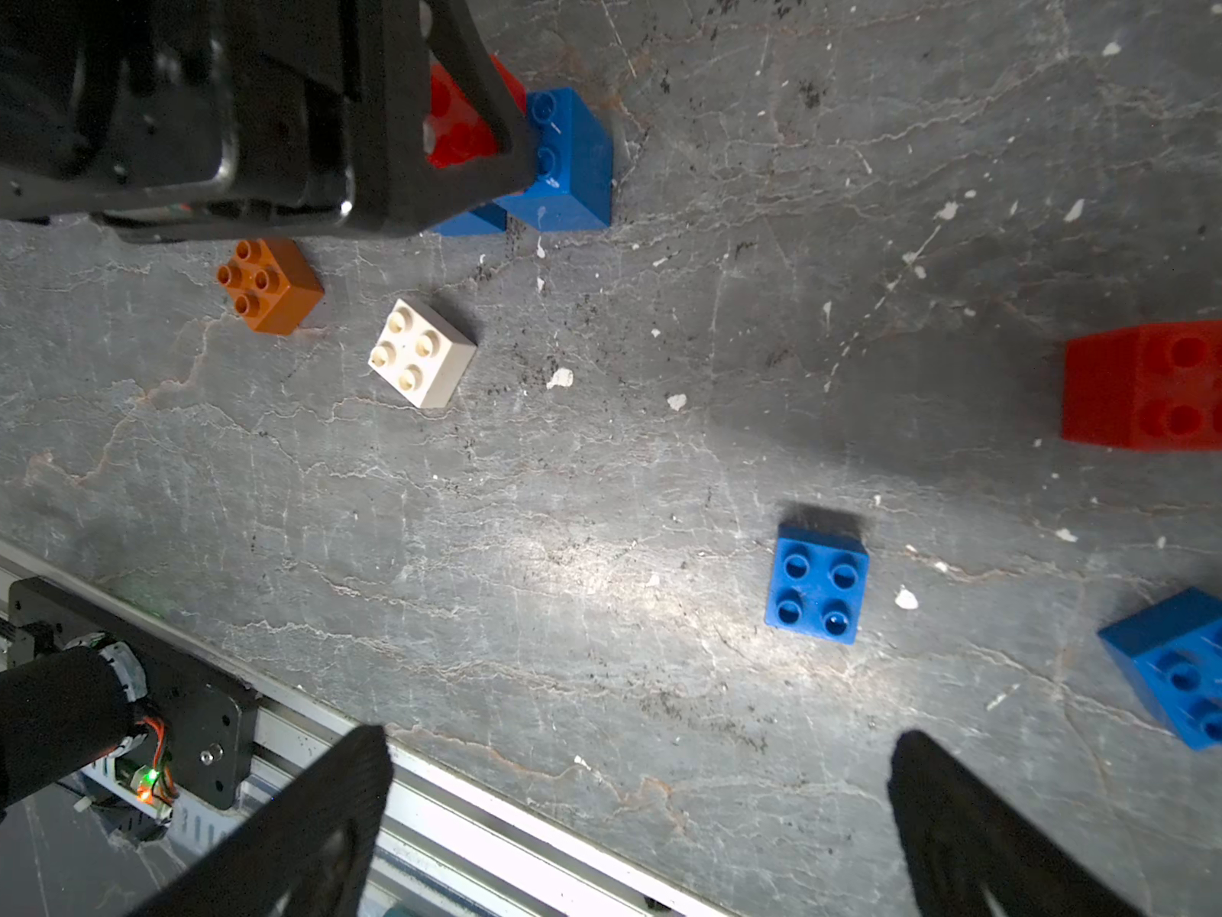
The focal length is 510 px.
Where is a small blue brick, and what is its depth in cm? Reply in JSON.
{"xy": [817, 584], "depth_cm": 18.2}
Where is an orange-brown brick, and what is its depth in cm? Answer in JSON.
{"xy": [269, 285], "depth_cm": 23.0}
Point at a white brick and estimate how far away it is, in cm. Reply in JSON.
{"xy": [420, 352], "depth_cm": 21.5}
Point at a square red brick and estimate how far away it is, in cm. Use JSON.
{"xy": [1178, 380], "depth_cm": 13.4}
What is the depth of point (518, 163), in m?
0.15
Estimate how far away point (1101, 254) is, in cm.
16.8
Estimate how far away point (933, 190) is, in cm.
17.8
